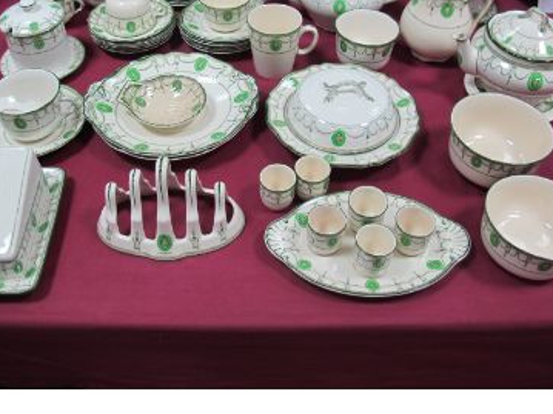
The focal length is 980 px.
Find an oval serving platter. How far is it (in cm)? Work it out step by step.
Position in the image: (341, 262)
Opposite edges: (264, 242), (462, 259)
Span in the image = √((462 − 264)² + (259 − 242)²) = 199 px
Actual span ≈ 25.1 cm
Depth = focal length × actual span / span in the image = 980 × 25.1 / 199 = 123.6 cm
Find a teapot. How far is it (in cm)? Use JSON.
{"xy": [526, 54], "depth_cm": 135.0}
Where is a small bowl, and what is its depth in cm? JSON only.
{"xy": [535, 227], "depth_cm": 128.1}
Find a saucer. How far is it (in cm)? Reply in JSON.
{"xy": [42, 145], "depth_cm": 137.2}
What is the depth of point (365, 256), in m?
1.201
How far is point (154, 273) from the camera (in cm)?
124.5
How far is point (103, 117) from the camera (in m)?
1.382
